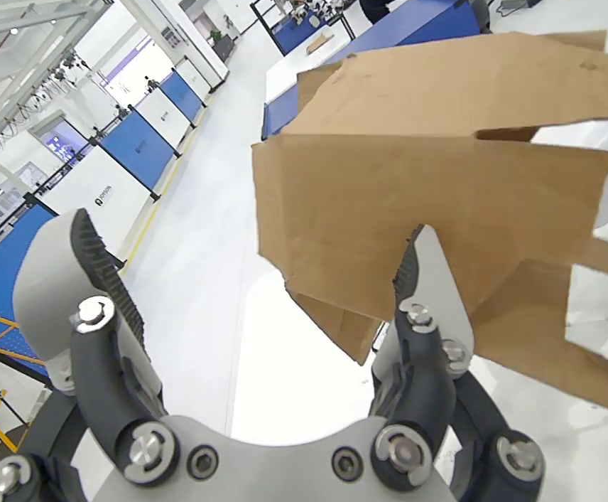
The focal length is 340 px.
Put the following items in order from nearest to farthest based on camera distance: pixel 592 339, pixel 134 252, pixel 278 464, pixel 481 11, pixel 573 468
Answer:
pixel 278 464 < pixel 573 468 < pixel 592 339 < pixel 481 11 < pixel 134 252

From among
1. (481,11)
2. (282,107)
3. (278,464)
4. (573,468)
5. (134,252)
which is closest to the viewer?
(278,464)

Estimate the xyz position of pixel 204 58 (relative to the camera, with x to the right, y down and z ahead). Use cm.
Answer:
(-190.5, -372.0, 615.5)

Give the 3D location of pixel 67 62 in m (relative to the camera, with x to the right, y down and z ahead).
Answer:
(-4.372, -3.490, 5.577)

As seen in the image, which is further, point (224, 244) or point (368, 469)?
point (224, 244)

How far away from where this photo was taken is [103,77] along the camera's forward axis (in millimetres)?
5801

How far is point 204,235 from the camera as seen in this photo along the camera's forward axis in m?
2.825

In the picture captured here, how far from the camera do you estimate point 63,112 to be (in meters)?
5.607

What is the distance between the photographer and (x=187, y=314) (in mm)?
2179

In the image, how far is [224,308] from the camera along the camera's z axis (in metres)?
1.991

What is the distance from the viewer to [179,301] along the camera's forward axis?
235.4 cm

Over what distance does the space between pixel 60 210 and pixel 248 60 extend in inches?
190.99

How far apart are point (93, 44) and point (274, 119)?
22.978ft

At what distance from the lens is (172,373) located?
1.870 m

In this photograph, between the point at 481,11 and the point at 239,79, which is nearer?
the point at 481,11

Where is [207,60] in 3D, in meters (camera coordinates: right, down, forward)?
(-1.867, -3.685, 6.176)

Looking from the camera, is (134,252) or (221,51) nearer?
(134,252)

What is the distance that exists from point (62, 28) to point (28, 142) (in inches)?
86.33

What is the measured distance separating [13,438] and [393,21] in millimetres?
2868

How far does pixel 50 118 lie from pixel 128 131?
2302 mm

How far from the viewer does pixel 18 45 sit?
543.2 centimetres

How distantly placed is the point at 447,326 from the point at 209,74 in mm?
7430

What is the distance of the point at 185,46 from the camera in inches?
234.57
